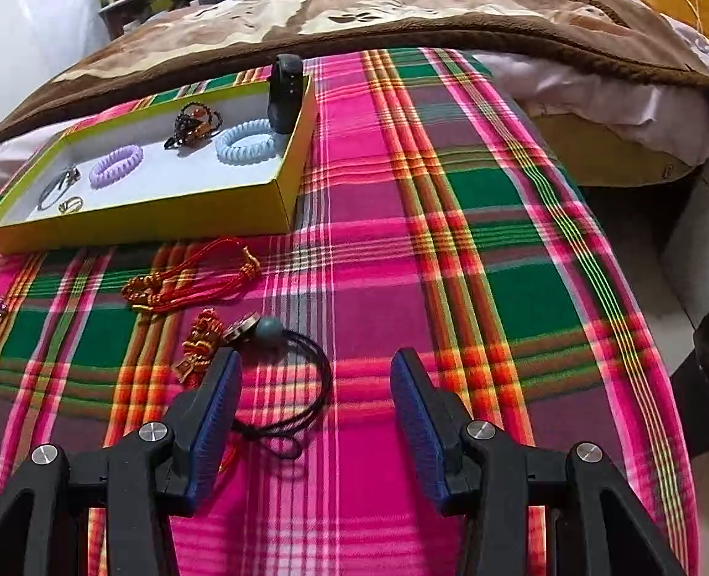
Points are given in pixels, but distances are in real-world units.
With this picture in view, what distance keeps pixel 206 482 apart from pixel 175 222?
154 mm

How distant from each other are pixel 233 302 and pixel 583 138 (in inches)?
24.87

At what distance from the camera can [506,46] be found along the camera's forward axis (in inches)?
17.41

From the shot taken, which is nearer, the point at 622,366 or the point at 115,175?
the point at 622,366

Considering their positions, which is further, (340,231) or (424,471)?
(340,231)

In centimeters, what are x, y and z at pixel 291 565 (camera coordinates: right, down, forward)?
(-1.7, 9.1, 9.9)

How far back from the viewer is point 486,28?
1.437 ft

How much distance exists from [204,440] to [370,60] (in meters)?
0.383

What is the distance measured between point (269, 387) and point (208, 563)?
0.074 metres

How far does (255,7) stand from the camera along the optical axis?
0.976 m

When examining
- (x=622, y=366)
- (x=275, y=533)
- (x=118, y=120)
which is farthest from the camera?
(x=118, y=120)

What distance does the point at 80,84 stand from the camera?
610mm

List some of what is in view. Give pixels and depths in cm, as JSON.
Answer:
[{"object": "grey bead", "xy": [269, 331], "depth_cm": 15.1}]

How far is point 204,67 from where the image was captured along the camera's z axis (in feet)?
1.589

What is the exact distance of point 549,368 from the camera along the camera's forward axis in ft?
0.441

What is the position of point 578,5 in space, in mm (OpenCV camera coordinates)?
(620, -710, 656)

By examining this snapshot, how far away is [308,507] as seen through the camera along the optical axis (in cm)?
11.2

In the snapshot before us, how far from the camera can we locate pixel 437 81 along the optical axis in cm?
29.6
